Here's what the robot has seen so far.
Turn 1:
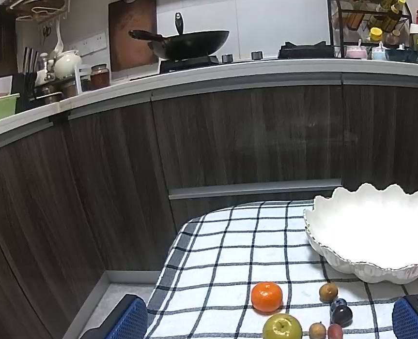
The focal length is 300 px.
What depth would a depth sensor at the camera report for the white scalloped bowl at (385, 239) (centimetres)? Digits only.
46.0
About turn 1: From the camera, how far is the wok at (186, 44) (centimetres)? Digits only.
102.7
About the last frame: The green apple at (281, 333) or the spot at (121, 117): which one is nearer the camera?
green apple at (281, 333)
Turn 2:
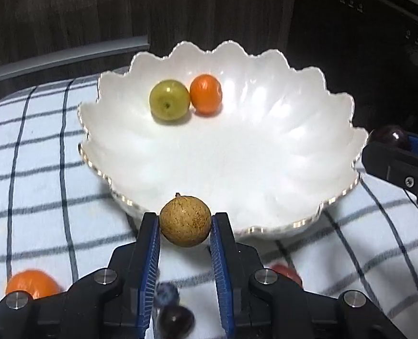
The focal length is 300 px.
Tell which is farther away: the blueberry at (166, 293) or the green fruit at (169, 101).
green fruit
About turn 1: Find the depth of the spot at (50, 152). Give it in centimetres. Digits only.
94.0
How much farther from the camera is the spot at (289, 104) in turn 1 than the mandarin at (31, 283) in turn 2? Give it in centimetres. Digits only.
67.7
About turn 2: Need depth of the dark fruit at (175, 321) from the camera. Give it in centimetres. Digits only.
18.0
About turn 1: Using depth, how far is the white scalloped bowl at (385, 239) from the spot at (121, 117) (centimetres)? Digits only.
84.5
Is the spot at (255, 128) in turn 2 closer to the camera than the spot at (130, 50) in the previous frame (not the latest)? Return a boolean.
True
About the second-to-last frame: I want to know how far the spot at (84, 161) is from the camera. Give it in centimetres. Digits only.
103.9
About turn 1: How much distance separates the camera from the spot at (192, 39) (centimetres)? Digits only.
101.3
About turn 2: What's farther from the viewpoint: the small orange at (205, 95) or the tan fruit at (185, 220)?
small orange
